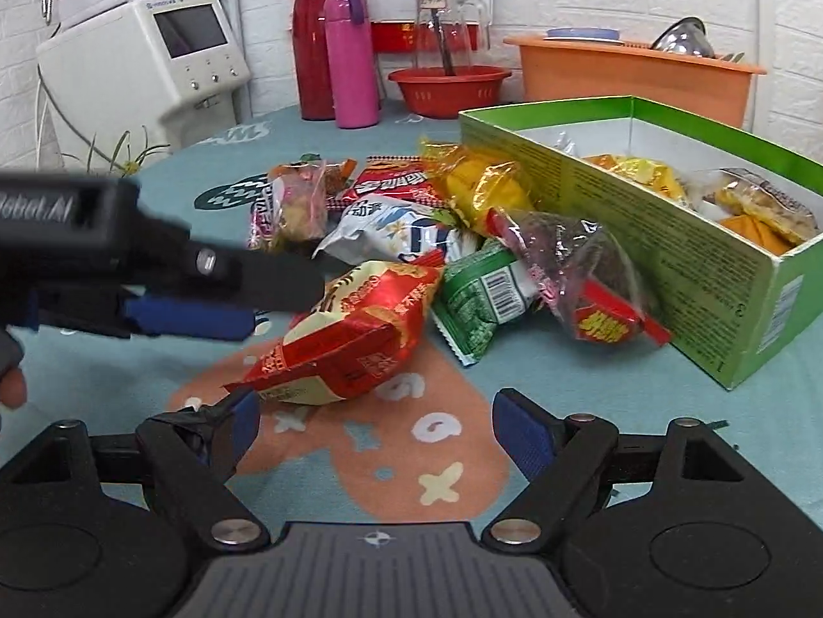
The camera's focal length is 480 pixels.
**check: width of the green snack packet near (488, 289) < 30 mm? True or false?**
false

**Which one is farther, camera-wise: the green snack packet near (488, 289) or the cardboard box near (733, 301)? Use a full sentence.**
In terms of distance to the camera, between the green snack packet near (488, 289) and the cardboard box near (733, 301) the larger belongs to the green snack packet.

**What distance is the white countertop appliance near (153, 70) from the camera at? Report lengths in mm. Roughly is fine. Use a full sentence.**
Relative to the camera, the white countertop appliance near (153, 70) sits at a depth of 713 mm.

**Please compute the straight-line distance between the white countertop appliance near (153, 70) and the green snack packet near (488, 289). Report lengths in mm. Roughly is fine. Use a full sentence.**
The green snack packet near (488, 289) lies at a distance from the white countertop appliance near (153, 70) of about 760 mm.

